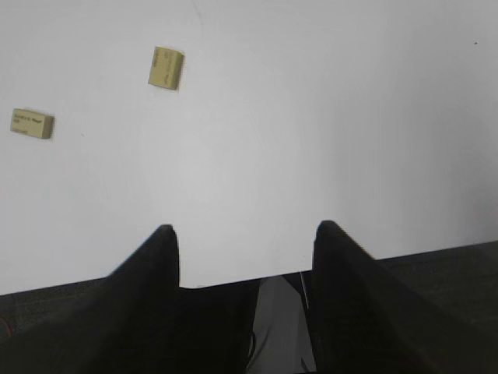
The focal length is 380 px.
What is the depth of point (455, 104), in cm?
29.9
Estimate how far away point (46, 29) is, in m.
0.338
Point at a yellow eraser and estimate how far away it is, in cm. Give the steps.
Location: (168, 60)
Edge pixels: (162, 86), (170, 49)
Size in pixels = √((170 - 162)² + (86 - 49)²) = 38 px
Real size ≈ 3.1 cm
Distance from the camera = focal length × real size / size in pixels = 380 × 3.1 / 38 = 31.0 cm
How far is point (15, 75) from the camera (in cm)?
34.5
